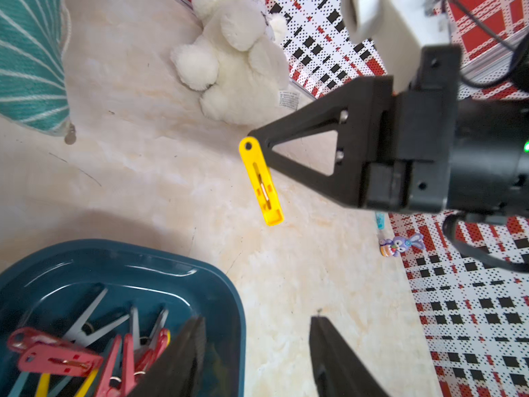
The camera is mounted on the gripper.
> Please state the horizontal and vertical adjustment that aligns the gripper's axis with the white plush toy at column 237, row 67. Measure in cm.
Move the gripper 2.5 cm to the left and 9.9 cm up.
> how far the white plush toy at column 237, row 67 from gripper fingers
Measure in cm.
It measures 30.6 cm.
